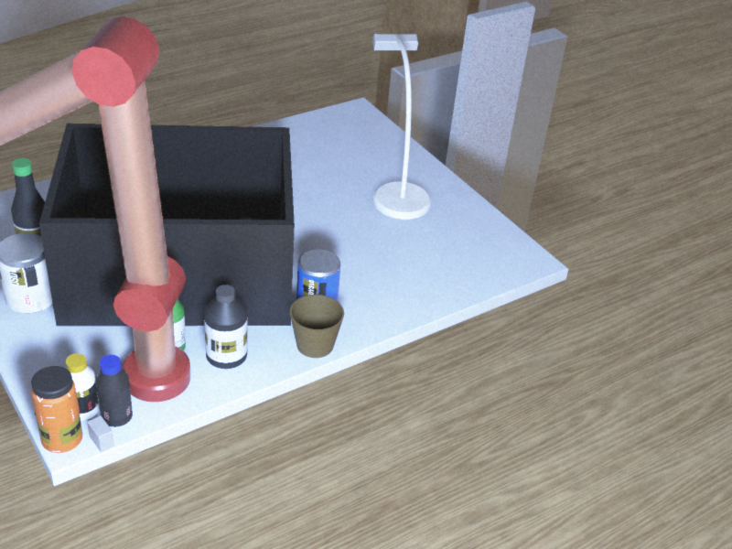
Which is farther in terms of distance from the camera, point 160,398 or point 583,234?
point 583,234

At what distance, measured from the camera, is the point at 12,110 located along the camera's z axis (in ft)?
4.333

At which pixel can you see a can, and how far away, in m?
(318,274), 1.704 m

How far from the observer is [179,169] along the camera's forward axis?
187.3 centimetres

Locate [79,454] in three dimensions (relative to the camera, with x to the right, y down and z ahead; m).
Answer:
(-0.431, 0.270, 1.507)

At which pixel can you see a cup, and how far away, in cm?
(316, 317), 173.3 cm

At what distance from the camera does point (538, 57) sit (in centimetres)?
283.5

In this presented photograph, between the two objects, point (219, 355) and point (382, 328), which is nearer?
point (219, 355)

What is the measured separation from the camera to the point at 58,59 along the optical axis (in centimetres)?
413.7

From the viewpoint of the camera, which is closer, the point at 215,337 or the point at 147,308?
the point at 147,308

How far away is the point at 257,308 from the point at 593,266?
1.854 meters

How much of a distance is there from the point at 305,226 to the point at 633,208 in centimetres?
195.5

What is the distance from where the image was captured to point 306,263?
1.721m

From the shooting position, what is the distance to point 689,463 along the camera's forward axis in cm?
269.1

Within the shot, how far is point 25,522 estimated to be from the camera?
239.1 cm

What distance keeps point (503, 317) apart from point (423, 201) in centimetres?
112.2

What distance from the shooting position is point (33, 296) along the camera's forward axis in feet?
5.602

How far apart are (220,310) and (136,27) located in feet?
1.639

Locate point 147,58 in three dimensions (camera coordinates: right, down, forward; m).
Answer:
(-0.277, -0.274, 1.273)
